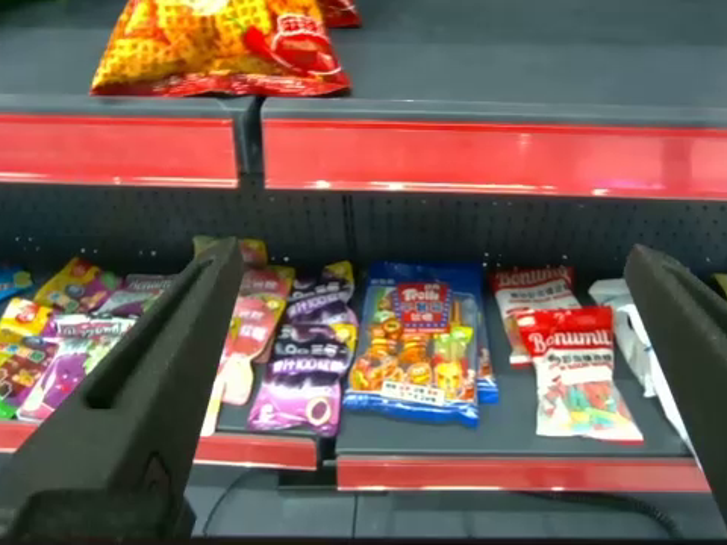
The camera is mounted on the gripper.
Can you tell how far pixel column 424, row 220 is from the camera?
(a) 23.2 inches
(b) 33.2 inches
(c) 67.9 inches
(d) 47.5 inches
(a)
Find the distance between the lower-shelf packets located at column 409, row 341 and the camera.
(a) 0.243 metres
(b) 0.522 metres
(b)
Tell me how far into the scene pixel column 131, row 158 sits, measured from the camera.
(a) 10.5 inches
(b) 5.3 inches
(a)
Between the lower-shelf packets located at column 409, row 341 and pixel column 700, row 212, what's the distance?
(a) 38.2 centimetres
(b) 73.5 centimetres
(a)
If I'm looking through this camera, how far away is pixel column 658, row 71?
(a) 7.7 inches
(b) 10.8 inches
(b)
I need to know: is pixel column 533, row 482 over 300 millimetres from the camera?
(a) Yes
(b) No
(a)
